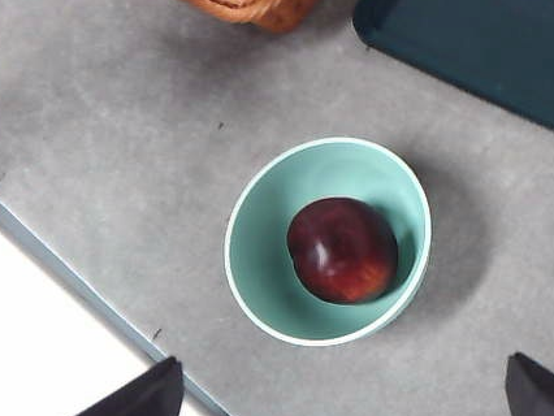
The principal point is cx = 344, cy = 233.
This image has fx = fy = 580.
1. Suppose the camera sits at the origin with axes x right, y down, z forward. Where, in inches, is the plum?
-0.1, 0.2, 12.2
